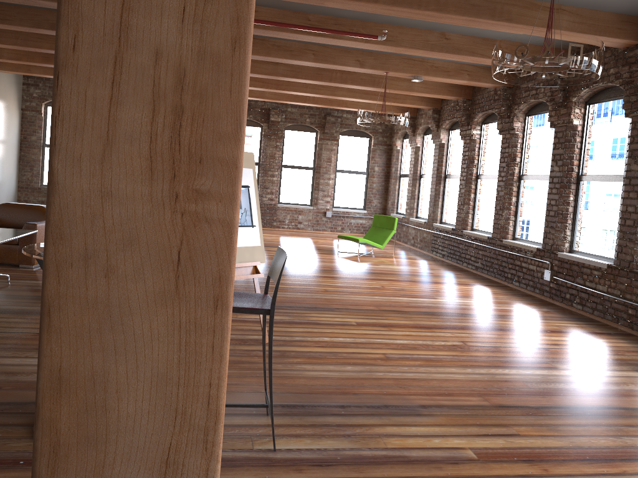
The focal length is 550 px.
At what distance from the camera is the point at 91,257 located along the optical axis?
33.6 inches

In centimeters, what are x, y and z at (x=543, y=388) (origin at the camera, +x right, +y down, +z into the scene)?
(163, 127, 402)

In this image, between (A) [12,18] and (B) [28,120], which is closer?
(A) [12,18]

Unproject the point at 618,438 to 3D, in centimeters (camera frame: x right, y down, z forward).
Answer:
(177, 133, 325)

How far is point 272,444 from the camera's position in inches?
111

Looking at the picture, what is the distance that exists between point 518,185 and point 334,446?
6893 millimetres

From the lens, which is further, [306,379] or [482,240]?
[482,240]

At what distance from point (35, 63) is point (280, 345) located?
858 cm

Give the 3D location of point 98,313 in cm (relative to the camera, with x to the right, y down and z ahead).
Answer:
(-34, 16, 86)

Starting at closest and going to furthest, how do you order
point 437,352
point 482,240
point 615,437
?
point 615,437 < point 437,352 < point 482,240

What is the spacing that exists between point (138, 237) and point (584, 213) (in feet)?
24.1

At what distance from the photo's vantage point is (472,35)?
7.05m

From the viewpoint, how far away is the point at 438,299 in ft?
23.1

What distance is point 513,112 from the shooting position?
8.72 m

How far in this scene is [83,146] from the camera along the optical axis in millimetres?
839

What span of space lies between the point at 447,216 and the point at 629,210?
211 inches

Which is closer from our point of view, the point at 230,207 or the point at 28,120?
the point at 230,207

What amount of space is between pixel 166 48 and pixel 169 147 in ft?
0.50

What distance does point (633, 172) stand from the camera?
243 inches

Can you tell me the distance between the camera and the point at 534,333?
221 inches

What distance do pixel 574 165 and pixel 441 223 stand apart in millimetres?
4504

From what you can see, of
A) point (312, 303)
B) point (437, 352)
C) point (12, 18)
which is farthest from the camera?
point (12, 18)

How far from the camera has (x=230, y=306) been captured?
90 centimetres
